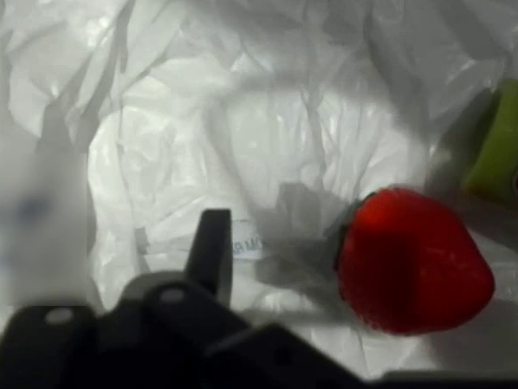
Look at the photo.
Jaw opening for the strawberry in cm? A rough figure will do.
4 centimeters.
